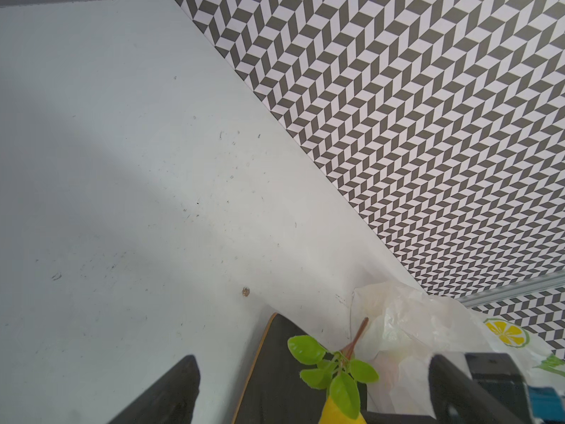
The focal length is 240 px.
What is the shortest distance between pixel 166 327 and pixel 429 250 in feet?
2.37

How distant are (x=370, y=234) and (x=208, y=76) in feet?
1.70

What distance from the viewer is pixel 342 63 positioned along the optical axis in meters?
0.46

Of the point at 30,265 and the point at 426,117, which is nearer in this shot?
the point at 30,265

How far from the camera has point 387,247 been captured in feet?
2.33

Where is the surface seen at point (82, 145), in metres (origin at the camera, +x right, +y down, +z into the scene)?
(-0.187, -0.057, 0.251)

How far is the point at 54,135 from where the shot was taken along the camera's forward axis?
9.41 inches

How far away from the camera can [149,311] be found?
0.22 meters

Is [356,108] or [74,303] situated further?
[356,108]

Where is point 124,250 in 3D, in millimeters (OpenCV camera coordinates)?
(-143, 35, 231)

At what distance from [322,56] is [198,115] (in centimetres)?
25.9

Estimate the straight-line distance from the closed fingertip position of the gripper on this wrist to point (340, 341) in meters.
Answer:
0.32

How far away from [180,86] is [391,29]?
0.36 metres

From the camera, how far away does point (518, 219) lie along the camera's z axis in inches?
22.14

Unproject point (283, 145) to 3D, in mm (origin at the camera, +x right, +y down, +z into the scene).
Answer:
(9, -131, 519)

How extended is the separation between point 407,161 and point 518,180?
261mm

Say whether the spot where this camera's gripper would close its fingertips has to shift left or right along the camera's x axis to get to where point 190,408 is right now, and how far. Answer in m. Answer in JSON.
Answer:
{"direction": "left", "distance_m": 0.041}

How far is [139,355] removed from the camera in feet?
0.66

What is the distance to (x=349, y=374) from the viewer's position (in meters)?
0.23

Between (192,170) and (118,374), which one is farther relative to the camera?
(192,170)

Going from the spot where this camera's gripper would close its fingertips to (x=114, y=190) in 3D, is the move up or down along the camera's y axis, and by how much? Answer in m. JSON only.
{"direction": "up", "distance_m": 0.075}

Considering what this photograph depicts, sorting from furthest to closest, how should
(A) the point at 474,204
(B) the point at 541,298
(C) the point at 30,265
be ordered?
(B) the point at 541,298 > (A) the point at 474,204 > (C) the point at 30,265

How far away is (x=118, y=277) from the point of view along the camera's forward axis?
219 millimetres

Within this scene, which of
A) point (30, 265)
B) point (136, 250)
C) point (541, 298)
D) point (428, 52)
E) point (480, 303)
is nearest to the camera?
point (30, 265)

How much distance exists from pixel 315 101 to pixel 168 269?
419mm

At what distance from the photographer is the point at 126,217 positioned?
0.805ft

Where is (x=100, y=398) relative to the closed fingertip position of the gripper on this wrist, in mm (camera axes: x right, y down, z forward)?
(-140, 68, 87)
